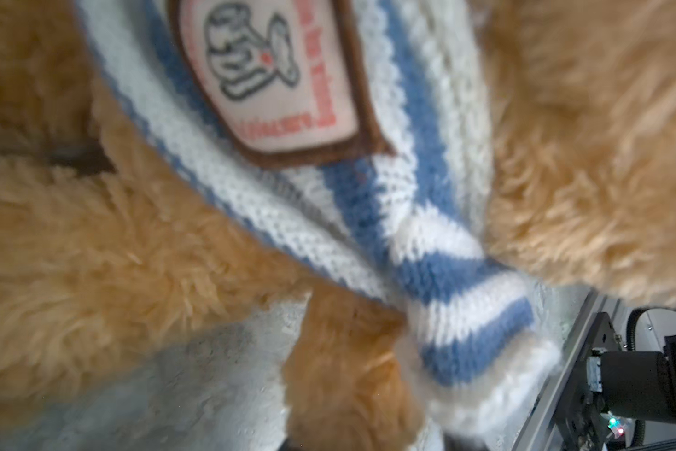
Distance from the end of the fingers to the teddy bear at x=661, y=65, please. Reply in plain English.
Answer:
The gap between the jaw tips and the teddy bear at x=661, y=65 is about 100 mm.
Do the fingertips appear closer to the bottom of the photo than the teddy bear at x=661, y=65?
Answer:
Yes.
